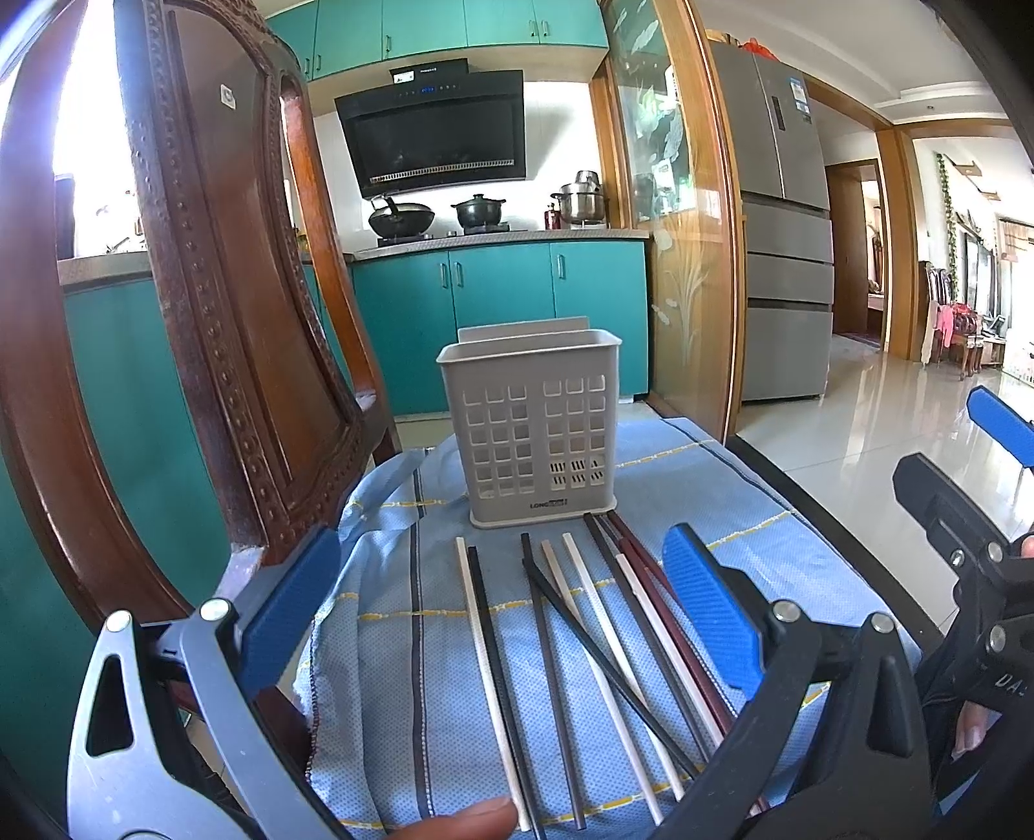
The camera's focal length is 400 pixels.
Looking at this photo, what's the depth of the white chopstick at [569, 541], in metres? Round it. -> Around 0.32 metres.
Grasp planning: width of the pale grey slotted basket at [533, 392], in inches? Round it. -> Around 5 inches.
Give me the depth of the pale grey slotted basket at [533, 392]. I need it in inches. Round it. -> Around 12 inches.
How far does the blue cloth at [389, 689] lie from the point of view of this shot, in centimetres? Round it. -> Around 20 centimetres.
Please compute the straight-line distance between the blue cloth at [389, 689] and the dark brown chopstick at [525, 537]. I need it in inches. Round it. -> Around 7 inches.
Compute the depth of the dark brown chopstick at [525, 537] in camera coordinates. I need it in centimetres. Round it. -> Around 34 centimetres.
